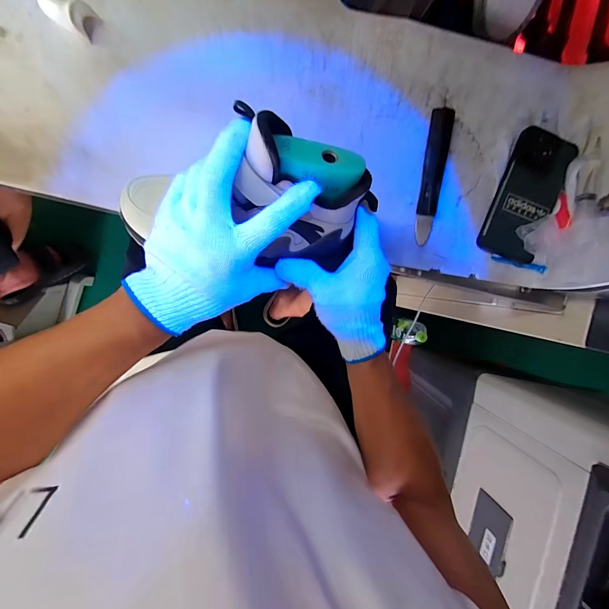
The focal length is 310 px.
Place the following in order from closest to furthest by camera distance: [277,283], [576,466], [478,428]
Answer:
1. [277,283]
2. [576,466]
3. [478,428]

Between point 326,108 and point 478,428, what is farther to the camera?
point 478,428

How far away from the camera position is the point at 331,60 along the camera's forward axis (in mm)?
377

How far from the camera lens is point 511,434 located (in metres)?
0.605

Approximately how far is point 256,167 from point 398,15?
0.317 m

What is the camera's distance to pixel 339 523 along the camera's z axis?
0.226 meters

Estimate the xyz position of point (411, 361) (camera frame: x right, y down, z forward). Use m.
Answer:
(0.361, 0.195, 1.047)

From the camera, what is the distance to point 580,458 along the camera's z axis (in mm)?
472

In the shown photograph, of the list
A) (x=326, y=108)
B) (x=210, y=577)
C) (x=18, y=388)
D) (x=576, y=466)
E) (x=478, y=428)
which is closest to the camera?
(x=210, y=577)

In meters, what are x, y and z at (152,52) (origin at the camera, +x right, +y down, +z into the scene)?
(-0.174, -0.289, 0.355)

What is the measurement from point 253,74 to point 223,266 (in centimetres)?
26.8

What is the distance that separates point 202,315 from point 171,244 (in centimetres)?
7.2

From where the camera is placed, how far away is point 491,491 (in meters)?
0.626

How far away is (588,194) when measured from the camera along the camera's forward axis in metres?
0.395

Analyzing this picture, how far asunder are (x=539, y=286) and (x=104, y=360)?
0.535 meters

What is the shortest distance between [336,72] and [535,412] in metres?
0.633

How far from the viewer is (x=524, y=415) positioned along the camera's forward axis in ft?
1.892

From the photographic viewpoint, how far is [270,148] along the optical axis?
0.234 meters

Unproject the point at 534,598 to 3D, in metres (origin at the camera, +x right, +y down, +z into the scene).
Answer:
(0.376, 0.481, 0.506)

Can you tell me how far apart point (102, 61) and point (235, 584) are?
1.616 feet

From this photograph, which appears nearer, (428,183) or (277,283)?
(277,283)

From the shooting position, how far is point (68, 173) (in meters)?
0.352

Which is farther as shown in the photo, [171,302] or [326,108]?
[326,108]
